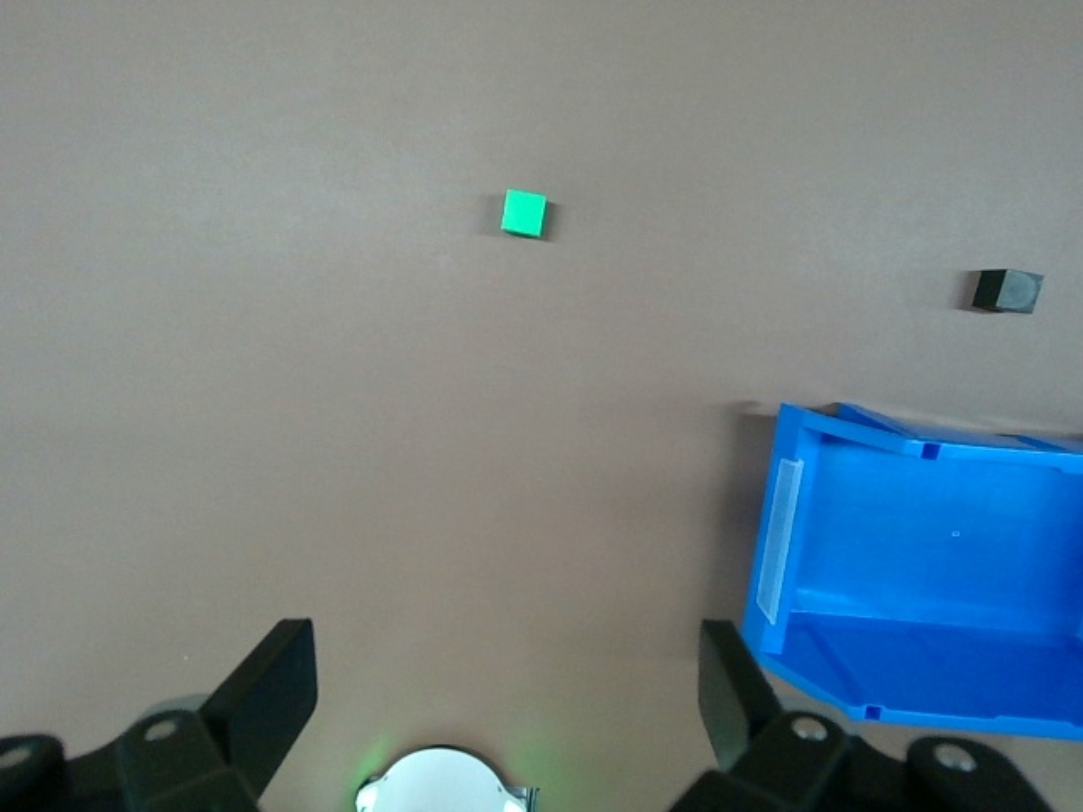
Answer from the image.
Would the green cube located at (525, 212) make it through a 8cm-wide passage? Return a boolean.
True
Depth to the green cube located at (525, 212), please. (Unit: centimetres) A rough figure will do. Number only.
57
If I drew a straight line from the black cube located at (1004, 293) to the bin located at (880, 574), how long would it be, in centimetres? A rough figure will do. Number only.
29
